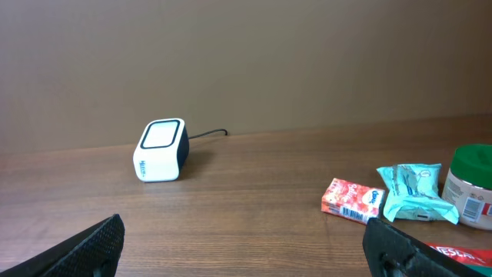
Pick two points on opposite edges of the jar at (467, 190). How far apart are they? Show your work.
Real size: about 9.5 cm
Opposite edges: (467, 145), (467, 224)
Size in the image = 224 - 145 = 79 px
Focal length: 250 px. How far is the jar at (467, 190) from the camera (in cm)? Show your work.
Distance = focal length * real size / size in the image = 250 * 9.5 / 79 = 30.1 cm
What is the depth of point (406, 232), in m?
0.31
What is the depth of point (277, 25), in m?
0.53
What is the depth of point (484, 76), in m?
0.54
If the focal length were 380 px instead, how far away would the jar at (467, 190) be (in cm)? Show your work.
Distance = focal length * real size / size in the image = 380 * 9.5 / 79 = 45.7 cm
